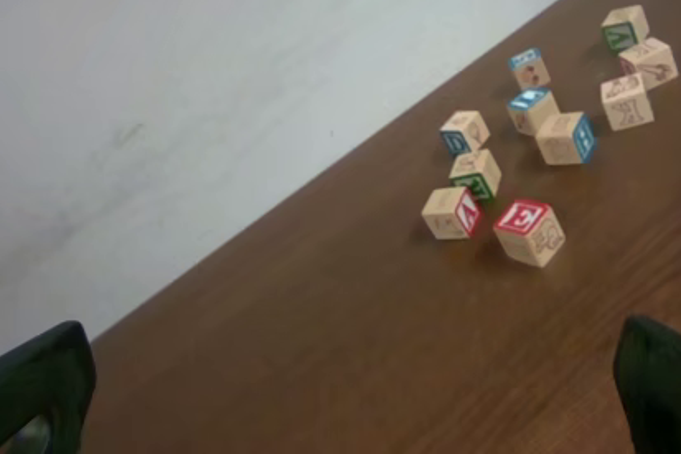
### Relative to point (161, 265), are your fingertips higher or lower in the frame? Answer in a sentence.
In the frame, the fingertips appear lower than point (161, 265).

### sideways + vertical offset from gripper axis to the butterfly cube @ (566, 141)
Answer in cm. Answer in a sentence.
Aligning the claw with the butterfly cube @ (566, 141) in gripper coordinates takes 16.0cm to the right and 9.7cm down.

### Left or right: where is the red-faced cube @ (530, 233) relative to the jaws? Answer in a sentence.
To center on the red-faced cube @ (530, 233), the arm must translate right.

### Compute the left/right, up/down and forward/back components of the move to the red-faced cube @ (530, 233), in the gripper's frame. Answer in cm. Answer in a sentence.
In the end effector's frame, the offset from the fingertips to the red-faced cube @ (530, 233) is 11.1cm to the right, 12.3cm down and 21.8cm forward.

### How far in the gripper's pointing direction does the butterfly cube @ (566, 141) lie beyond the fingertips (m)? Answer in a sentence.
Ignoring sideways offset, the butterfly cube @ (566, 141) is ahead of the fingertips along the tool axis by 0.304m.

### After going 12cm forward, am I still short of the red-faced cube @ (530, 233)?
Yes.

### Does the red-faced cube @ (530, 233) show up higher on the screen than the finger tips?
Yes.

